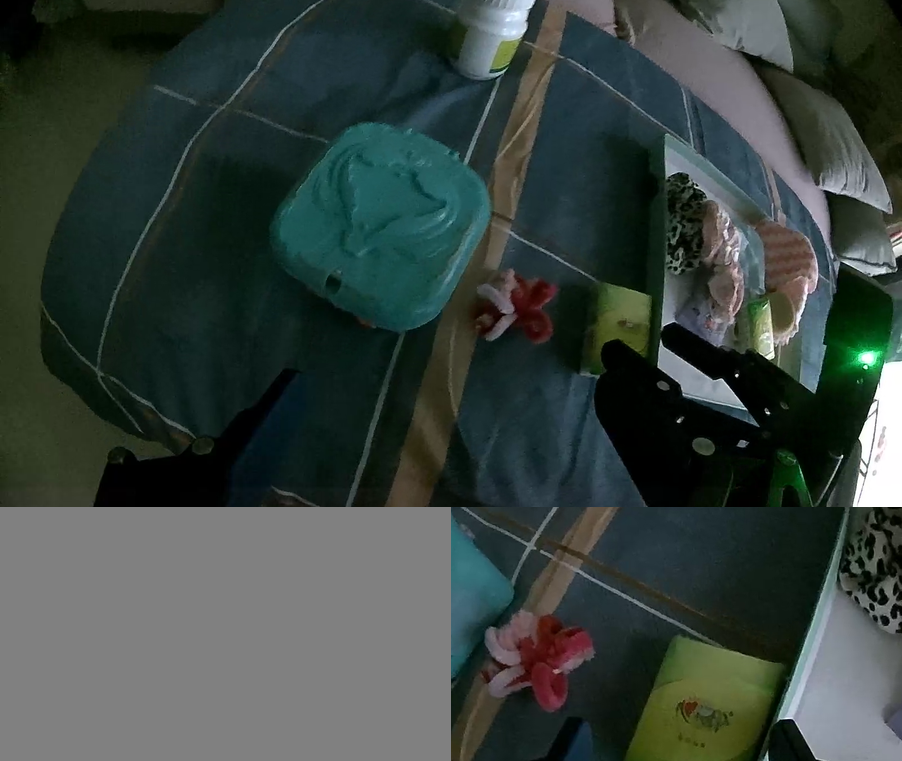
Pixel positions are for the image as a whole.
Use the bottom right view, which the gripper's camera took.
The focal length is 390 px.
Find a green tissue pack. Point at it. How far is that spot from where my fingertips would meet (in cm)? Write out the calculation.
Where the fingertips would meet: at (679, 729), depth ≈ 12.9 cm
Green tissue pack: at (701, 734), depth ≈ 13.3 cm
Forward = object depth - fingertip depth = 13.3 - 12.9 = 0.4 cm
Right of the fingertips ≈ 0.8 cm
Down from the fingertips ≈ 0.3 cm
Distance = sqrt(forward^2 + right^2 + down^2) = sqrt(0.4^2 + 0.8^2 + 0.3^2) = 0.9 cm
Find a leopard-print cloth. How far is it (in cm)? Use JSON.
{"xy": [891, 563], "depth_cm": 14.2}
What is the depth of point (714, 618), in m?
0.17
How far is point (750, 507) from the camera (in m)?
0.19
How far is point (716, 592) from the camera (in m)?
0.18
